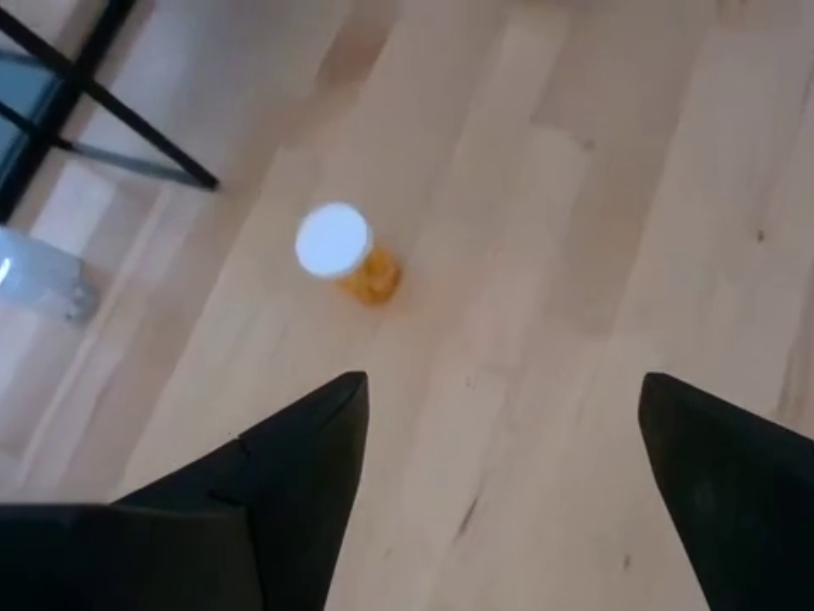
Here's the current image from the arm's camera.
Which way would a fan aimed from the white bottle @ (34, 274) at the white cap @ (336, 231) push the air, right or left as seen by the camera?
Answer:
right
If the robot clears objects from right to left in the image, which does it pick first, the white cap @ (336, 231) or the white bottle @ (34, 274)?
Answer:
the white cap
